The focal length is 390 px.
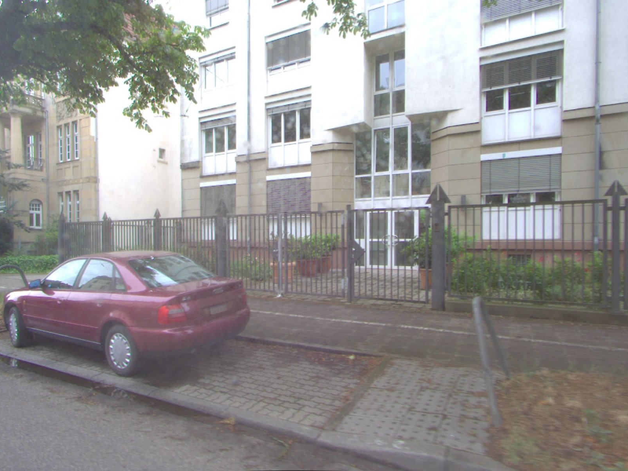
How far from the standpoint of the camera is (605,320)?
6366 millimetres

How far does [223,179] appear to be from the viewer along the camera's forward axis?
17.4 meters

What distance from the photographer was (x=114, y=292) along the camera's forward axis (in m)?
4.59

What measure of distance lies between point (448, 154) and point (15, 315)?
12379 mm

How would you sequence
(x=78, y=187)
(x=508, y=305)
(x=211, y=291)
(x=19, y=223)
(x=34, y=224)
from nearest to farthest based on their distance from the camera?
(x=211, y=291) < (x=508, y=305) < (x=19, y=223) < (x=78, y=187) < (x=34, y=224)

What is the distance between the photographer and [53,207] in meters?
23.7

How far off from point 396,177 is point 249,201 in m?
6.21

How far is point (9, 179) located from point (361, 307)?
22.7 metres

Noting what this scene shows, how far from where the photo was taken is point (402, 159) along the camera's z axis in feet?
54.5

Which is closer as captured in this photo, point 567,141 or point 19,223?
point 567,141

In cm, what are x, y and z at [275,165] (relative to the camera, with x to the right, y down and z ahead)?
(-164, -289, 1644)

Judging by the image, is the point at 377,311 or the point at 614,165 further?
the point at 614,165

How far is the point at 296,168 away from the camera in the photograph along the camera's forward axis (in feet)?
51.6

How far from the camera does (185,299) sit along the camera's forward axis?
4.32 metres

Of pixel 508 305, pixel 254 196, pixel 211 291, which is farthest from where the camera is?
pixel 254 196

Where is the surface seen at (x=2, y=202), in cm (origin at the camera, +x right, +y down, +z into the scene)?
(-1971, -202, 2334)

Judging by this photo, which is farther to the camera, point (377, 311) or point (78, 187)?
point (78, 187)

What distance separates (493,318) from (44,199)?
26.6m

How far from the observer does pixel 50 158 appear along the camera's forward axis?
23.9m

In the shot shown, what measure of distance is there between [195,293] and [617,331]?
20.3ft

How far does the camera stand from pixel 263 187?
16.4 metres

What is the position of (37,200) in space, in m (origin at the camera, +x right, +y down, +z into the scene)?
(-17.49, -2.11, 23.42)

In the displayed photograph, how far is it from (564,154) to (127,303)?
12365 millimetres
